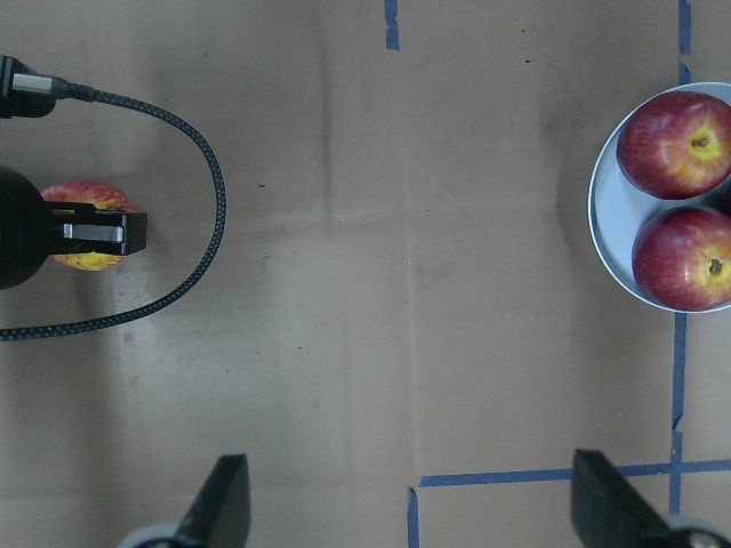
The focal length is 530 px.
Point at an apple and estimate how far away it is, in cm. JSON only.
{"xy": [674, 145], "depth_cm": 36.0}
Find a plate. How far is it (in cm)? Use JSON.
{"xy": [620, 208], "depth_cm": 42.9}
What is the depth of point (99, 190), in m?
0.394
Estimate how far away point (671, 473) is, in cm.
47.1
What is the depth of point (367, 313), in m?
0.451
